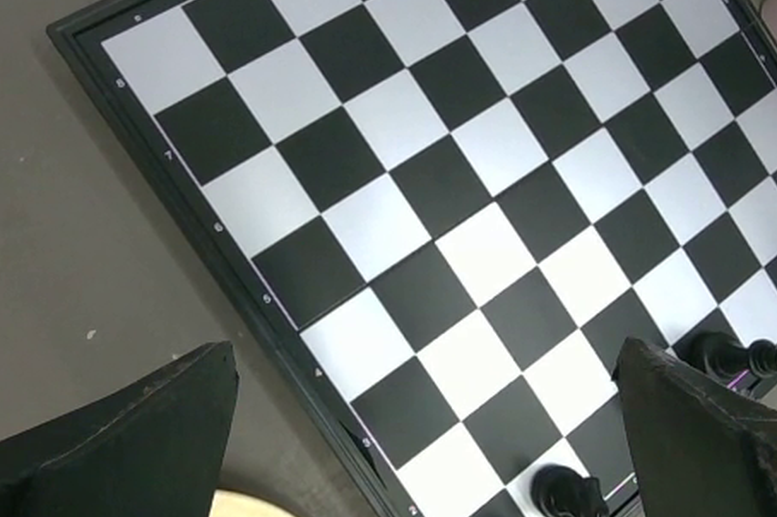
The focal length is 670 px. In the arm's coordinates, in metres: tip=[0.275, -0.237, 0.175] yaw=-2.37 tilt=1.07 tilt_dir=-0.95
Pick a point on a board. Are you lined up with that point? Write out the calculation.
Board: pixel (469, 122)
Going straight down, the gripper lands at: (337, 376)
Offset right in the picture ≈ 0.058 m
Offset up in the picture ≈ 0.117 m
Picture right, in the arm's axes = (cos(yaw), sin(yaw)) = (cos(-2.37), sin(-2.37)) = (-0.717, -0.697)
Picture up, in the arm's axes = (-sin(yaw), cos(yaw)) = (0.697, -0.717)
Move = offset right * picture right + offset up * picture up = 0.058 * (-0.717, -0.697) + 0.117 * (0.697, -0.717) = (0.040, -0.124) m
Goal = tip + move = (0.275, -0.237) + (0.040, -0.124) = (0.315, -0.361) m
Distance to move = sqrt(0.040^2 + (-0.124)^2) = 0.130 m
Lined up (within 0.02 m)? 0.130 >= 0.02, so no
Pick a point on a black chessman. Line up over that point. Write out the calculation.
Black chessman: pixel (569, 499)
Going straight down, the gripper lands at: (337, 376)
Offset right in the picture ≈ 0.095 m
Offset up in the picture ≈ -0.050 m
Picture right, in the arm's axes = (cos(yaw), sin(yaw)) = (cos(-2.37), sin(-2.37)) = (-0.717, -0.697)
Picture up, in the arm's axes = (-sin(yaw), cos(yaw)) = (0.697, -0.717)
Move = offset right * picture right + offset up * picture up = 0.095 * (-0.717, -0.697) + (-0.050) * (0.697, -0.717) = (-0.103, -0.030) m
Goal = tip + move = (0.275, -0.237) + (-0.103, -0.030) = (0.172, -0.267) m
Distance to move = sqrt((-0.103)^2 + (-0.030)^2) = 0.107 m
Lined up to begin with (within 0.02 m)? 0.107 >= 0.02, so no
